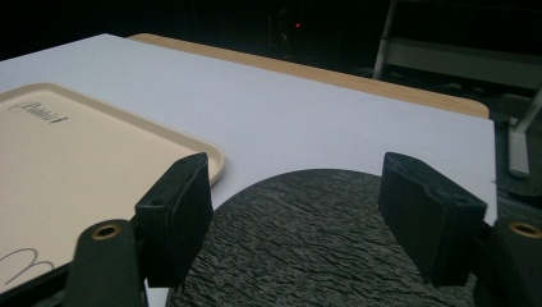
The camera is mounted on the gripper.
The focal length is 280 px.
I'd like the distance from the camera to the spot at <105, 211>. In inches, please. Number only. 9.3
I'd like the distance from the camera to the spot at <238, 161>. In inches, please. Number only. 11.5
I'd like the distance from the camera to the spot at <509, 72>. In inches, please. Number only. 50.3
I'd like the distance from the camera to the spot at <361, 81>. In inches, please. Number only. 18.9
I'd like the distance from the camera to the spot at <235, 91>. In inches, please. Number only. 16.4
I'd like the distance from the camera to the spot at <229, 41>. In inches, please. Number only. 65.3
